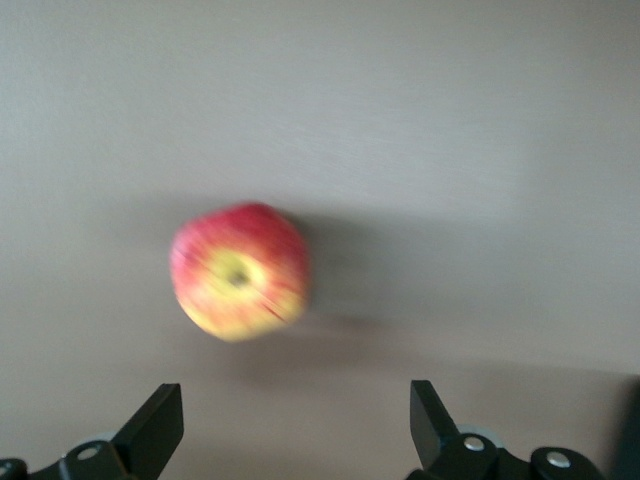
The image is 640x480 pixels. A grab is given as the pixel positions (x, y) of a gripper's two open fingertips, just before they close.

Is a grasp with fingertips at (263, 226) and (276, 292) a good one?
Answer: No

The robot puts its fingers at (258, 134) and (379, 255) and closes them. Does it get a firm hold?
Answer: No

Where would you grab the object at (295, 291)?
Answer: [[191, 203], [308, 320]]

